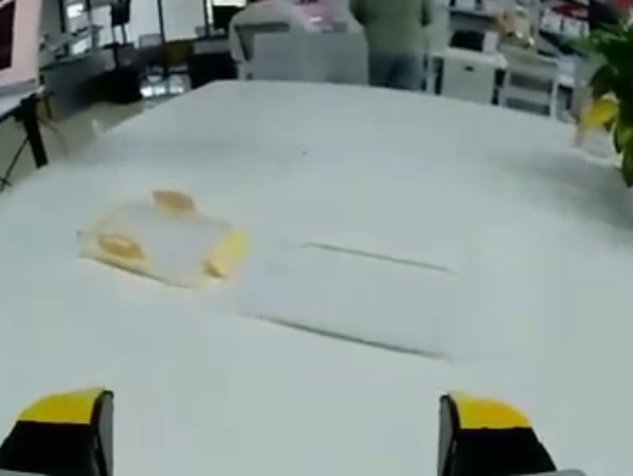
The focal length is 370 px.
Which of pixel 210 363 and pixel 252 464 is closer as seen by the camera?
pixel 252 464

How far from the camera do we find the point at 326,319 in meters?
0.290

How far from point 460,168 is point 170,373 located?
510mm

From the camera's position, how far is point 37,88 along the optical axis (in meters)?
0.517

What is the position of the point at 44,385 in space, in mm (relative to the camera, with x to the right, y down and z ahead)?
(-201, 115, 207)

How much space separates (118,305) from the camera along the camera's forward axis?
0.288m

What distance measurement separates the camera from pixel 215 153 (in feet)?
1.937

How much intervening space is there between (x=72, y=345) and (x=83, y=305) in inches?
1.96

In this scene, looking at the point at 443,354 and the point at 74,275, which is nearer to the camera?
the point at 443,354

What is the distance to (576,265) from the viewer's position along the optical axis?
0.353 metres

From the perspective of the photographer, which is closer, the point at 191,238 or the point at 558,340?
the point at 558,340

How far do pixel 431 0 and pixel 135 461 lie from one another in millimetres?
2933

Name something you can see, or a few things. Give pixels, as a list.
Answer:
- flat clear sheet (366,291)

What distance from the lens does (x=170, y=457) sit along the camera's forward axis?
0.183m

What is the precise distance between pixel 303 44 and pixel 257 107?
678mm

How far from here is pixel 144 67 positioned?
4537mm

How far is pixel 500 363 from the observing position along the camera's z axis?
251 mm

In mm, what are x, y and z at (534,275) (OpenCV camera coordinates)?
(230, 39, 338)
